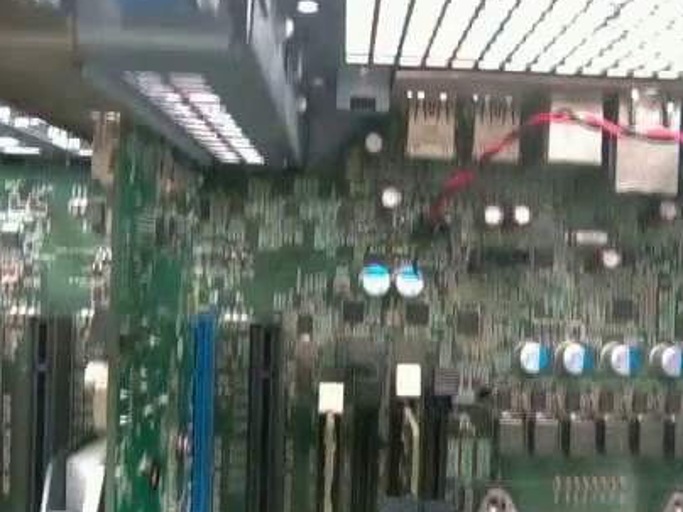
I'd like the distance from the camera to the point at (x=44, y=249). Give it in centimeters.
approx. 19.6 cm
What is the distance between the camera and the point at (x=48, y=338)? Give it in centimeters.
approx. 18.8 cm
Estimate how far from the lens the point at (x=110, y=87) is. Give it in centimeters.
approx. 10.4 cm
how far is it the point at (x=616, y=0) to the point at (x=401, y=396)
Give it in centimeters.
approx. 10.8 cm
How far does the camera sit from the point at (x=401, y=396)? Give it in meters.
approx. 0.177 m
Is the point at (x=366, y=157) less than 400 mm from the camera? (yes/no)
yes
